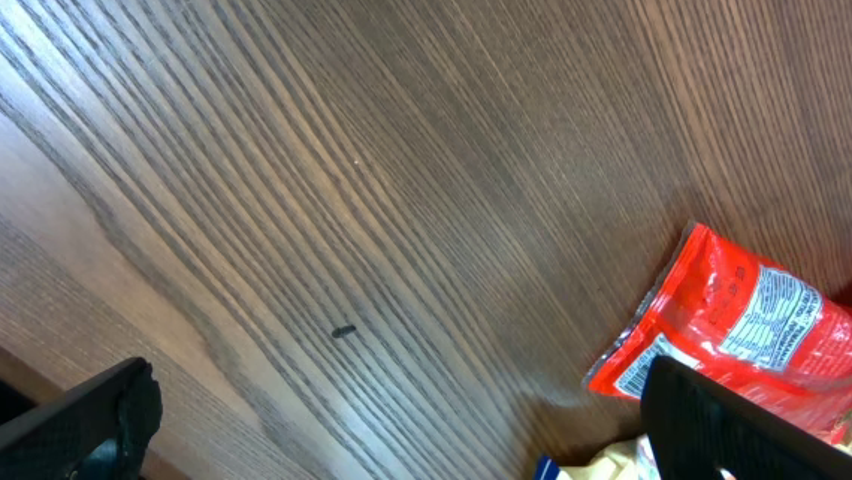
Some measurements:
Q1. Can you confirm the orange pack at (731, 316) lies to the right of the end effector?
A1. yes

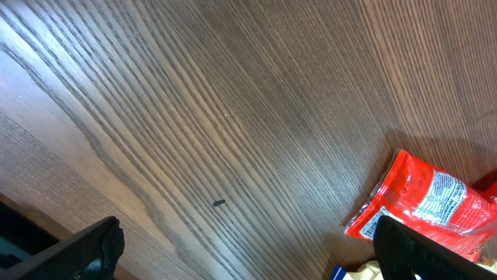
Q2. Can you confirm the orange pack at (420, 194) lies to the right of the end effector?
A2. yes

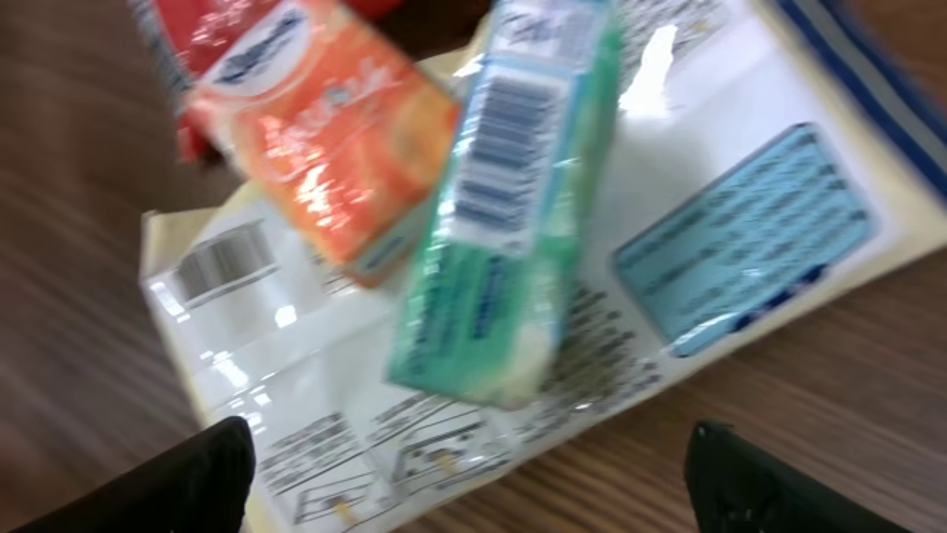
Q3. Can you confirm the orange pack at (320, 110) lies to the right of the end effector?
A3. no

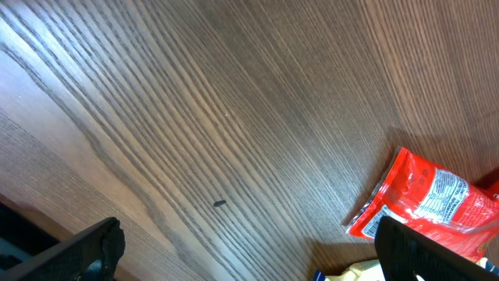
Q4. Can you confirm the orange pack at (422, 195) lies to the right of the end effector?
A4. yes

